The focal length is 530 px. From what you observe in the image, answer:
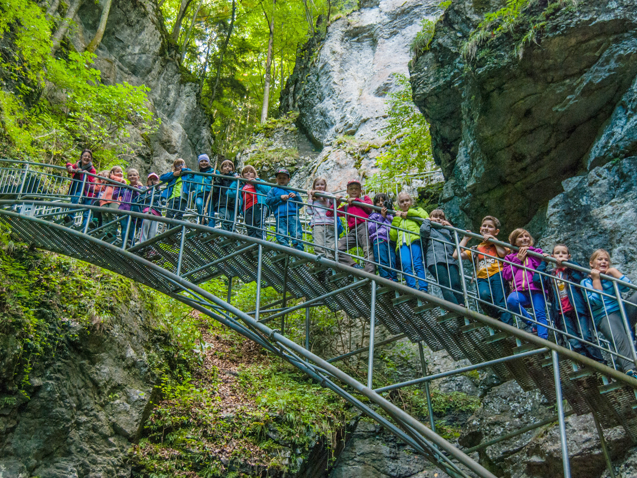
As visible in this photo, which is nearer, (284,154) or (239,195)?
(239,195)

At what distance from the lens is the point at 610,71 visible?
912cm

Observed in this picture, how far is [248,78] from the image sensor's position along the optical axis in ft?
92.7

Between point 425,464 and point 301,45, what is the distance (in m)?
21.6

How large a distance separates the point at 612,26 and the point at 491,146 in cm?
288

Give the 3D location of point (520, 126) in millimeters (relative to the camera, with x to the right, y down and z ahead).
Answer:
(3937, -2189, 10207)

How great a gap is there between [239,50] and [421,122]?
15.8 metres

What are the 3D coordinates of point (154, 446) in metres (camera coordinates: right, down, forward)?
(-2.68, 3.40, 8.75)

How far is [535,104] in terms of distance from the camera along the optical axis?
992 cm

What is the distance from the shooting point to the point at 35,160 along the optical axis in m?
11.4

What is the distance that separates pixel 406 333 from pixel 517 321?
1.46 metres

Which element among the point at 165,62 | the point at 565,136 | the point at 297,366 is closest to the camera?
the point at 297,366

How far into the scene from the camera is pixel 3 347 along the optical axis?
7657 millimetres

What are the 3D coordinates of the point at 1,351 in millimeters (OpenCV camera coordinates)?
(-4471, 1592, 7586)

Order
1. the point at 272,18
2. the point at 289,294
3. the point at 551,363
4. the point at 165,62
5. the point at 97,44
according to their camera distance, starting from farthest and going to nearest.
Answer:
the point at 272,18, the point at 165,62, the point at 97,44, the point at 289,294, the point at 551,363

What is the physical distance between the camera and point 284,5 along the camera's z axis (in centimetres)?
2682

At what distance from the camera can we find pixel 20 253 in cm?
898

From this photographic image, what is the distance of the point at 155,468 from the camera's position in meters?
8.38

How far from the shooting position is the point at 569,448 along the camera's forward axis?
726 centimetres

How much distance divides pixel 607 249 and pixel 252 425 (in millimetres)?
6597

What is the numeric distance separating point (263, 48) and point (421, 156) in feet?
53.6

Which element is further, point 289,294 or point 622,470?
point 289,294

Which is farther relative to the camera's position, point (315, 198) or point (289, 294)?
point (289, 294)
